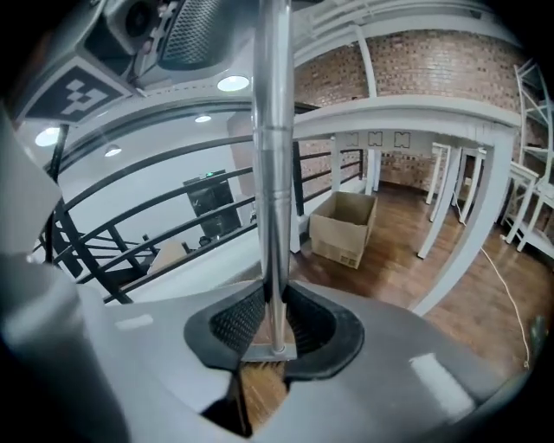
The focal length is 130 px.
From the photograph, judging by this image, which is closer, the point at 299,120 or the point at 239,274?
the point at 299,120

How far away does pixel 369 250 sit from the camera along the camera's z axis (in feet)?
2.346

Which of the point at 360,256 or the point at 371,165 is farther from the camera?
the point at 371,165

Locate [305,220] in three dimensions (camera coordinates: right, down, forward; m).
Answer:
(0.230, 0.015, 1.021)

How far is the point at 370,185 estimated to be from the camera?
1184mm

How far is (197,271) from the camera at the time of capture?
2.217 ft

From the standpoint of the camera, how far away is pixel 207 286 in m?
0.651

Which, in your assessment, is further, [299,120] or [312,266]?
[312,266]

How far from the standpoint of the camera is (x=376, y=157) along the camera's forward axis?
122.4cm

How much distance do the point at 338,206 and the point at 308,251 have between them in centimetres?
41.6

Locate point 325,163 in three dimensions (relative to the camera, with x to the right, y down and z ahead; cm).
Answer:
(93.0, -103.5, 230.1)

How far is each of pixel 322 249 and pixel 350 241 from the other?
0.206 m

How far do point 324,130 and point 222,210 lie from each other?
1.901 feet

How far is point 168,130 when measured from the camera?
3262 mm

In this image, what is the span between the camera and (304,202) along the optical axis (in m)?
1.096

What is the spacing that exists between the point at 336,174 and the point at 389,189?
128.8cm

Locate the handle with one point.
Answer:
(273, 157)

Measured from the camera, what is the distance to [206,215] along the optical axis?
2.011ft
